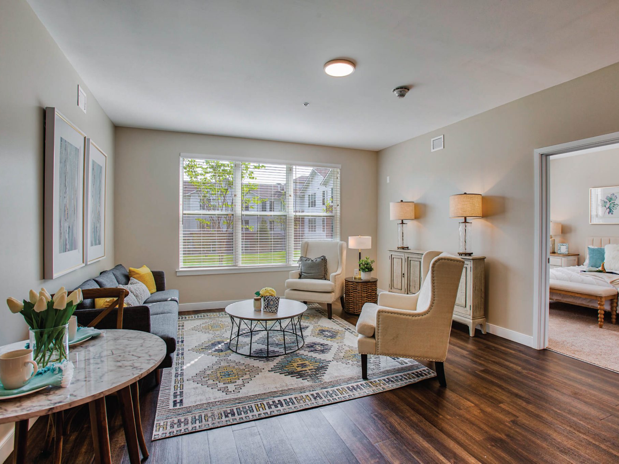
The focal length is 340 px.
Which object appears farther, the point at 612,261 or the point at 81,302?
the point at 612,261

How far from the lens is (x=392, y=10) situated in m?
2.11

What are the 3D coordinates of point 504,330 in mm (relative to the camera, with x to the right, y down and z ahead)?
(2187, 1105, 3744)

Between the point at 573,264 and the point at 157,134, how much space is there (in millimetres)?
7578

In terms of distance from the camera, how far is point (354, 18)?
7.18ft

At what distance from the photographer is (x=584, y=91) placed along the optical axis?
2957 mm

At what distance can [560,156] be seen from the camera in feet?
21.1

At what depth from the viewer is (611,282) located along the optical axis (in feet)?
14.2

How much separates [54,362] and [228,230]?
157 inches

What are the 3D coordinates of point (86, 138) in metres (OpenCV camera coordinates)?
(-2.06, -0.87, 3.17)

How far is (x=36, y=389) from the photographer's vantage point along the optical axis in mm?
1116

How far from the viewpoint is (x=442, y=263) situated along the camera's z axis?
2.46m

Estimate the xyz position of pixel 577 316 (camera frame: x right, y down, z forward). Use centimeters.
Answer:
(375, 119, 465)

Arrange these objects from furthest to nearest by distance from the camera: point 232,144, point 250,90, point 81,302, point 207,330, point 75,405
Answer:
point 232,144
point 207,330
point 250,90
point 81,302
point 75,405

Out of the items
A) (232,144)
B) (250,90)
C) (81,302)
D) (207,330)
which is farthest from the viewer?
(232,144)

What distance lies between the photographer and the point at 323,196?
19.2ft

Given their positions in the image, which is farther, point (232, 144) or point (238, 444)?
point (232, 144)

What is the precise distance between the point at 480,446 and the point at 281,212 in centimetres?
424

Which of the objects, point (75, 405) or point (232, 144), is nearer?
point (75, 405)

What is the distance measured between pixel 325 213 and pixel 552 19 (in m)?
4.06

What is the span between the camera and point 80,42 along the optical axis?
2.56m

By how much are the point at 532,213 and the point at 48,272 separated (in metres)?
4.26

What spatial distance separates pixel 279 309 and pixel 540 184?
2.91 meters
